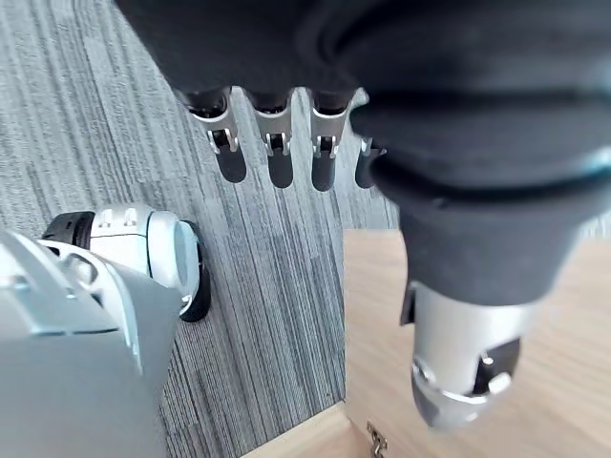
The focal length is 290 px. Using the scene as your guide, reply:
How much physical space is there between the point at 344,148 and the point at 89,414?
66.8 cm

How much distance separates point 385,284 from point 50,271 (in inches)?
18.12

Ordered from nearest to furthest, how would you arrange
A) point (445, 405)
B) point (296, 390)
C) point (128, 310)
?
1. point (445, 405)
2. point (128, 310)
3. point (296, 390)

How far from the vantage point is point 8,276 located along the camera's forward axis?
0.120 meters

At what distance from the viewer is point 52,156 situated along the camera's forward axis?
448mm

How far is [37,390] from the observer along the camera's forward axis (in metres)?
0.089

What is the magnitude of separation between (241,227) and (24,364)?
50.4 centimetres

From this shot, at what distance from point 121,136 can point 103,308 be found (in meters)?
0.444

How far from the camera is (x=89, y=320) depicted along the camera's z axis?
0.136m

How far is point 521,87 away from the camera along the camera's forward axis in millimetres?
36

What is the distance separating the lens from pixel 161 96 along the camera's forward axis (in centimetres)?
51.3

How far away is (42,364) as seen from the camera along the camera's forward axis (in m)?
0.096

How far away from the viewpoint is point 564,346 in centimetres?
28.3

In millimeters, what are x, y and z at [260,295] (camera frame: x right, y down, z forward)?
(-114, 123, 612)

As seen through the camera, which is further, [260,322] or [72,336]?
[260,322]

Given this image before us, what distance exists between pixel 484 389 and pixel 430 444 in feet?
1.637

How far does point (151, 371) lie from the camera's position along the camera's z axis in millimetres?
173

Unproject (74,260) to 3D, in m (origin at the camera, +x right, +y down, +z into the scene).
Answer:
(-0.145, 0.014, 0.176)

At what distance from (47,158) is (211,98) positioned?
0.508m

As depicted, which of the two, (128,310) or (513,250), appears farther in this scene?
(128,310)

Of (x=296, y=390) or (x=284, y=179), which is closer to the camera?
(x=284, y=179)

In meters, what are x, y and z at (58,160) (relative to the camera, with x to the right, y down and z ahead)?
(-0.400, -0.120, 0.453)

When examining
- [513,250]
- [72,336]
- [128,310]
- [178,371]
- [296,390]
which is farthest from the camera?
[296,390]
